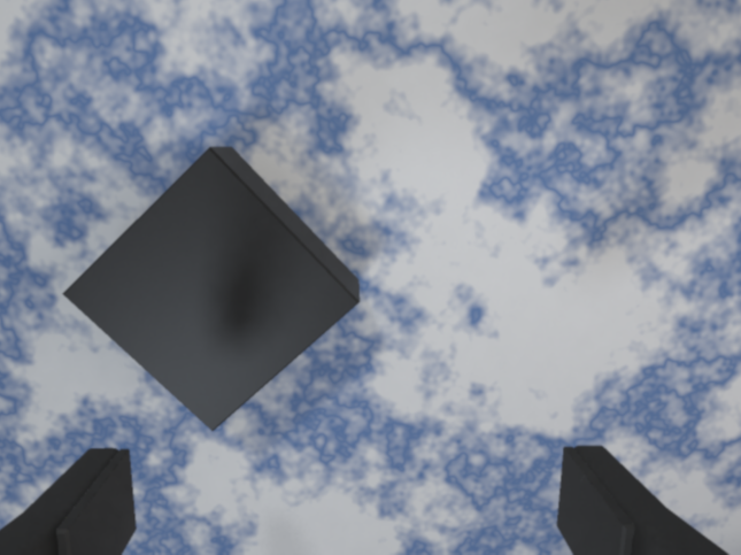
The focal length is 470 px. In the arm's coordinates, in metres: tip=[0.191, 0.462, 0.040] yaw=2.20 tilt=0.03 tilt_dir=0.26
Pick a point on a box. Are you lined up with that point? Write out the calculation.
Box: pixel (216, 286)
Where the gripper would land: (349, 354)
Error right in the image: about -0.045 m
Error up in the image: about 0.037 m
Image right, in the arm's axes = (cos(yaw), sin(yaw)) = (cos(2.20), sin(2.20)) = (-0.589, 0.808)
Image up, in the arm's axes = (-sin(yaw), cos(yaw)) = (-0.808, -0.589)
Move = error right * image right + error up * image up = -0.045 * (-0.589, 0.808) + 0.037 * (-0.808, -0.589) = (-0.003, -0.058) m
Goal = tip + move = (0.191, 0.462) + (-0.003, -0.058) = (0.188, 0.404) m
Distance to move = sqrt((-0.003)^2 + (-0.058)^2) = 0.058 m
Lined up (within 0.02 m)? 0.058 >= 0.02, so no
